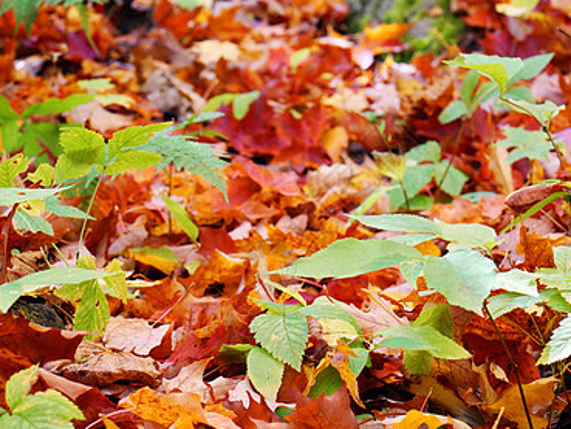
[request] Who is nearer to the camera, the point at (150, 206) or the green leaf at (350, 259)?
(a) the green leaf at (350, 259)
(b) the point at (150, 206)
[reply] (a)
[request] What is the distance between the camera and the point at (277, 242)?
(a) 1545 millimeters
(b) 787 millimeters
(c) 401 millimeters
(d) 204 millimeters
[reply] (b)
[request] The point at (231, 214) to the green leaf at (350, 259), how far?
(a) 607 millimeters
(b) 1126 millimeters
(c) 177 millimeters
(d) 328 millimeters
[reply] (d)
[request] How far off is the point at (231, 214) from whoever took this picture?
(a) 1299 millimeters
(b) 871 millimeters
[reply] (b)
[request] please estimate depth for the point at (169, 229)
(a) 831 millimeters
(b) 3936 millimeters
(c) 1396 millimeters
(d) 2344 millimeters
[reply] (a)
[request] How far are the point at (150, 206) and the point at (169, 229) from each other?
(a) 24 millimeters
(b) 48 millimeters
[reply] (b)
